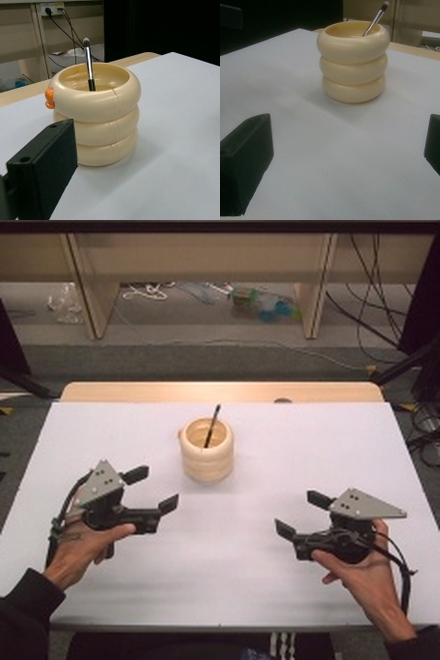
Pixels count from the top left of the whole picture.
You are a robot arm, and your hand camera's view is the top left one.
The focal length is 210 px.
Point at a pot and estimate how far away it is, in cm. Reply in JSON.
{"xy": [95, 113], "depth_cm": 20.7}
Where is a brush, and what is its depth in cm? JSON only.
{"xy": [88, 62], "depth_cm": 24.9}
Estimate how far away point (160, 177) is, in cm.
24.5
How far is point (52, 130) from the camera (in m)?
0.08
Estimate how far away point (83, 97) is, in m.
0.20
